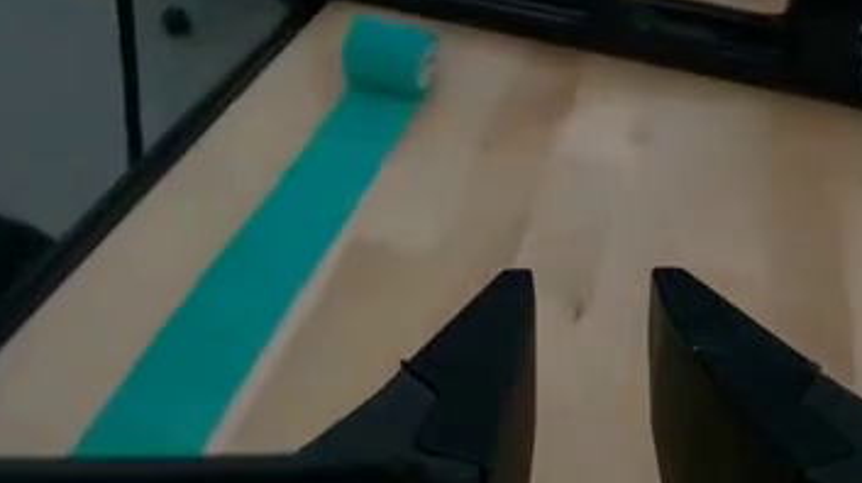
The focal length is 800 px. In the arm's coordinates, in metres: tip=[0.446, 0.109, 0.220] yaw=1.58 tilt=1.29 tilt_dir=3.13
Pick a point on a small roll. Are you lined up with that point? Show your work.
Small roll: pixel (389, 57)
Going straight down, the gripper lands: below the image
Gap right in the image ≈ -0.072 m
Gap up in the image ≈ 0.372 m
Image right, in the arm's axes = (cos(yaw), sin(yaw)) = (cos(1.58), sin(1.58)) = (-0.009, 1.000)
Image up, in the arm's axes = (-sin(yaw), cos(yaw)) = (-1.000, -0.009)
Move = gap right × image right + gap up × image up = -0.072 × (-0.009, 1.000) + 0.372 × (-1.000, -0.009) = (-0.371, -0.075) m
Goal = tip + move = (0.446, 0.109) + (-0.371, -0.075) = (0.075, 0.034) m
Distance to move = √((-0.371)² + (-0.075)²) = 0.379 m
Lined up (within 0.02 m)? 0.379 ≥ 0.02, so no
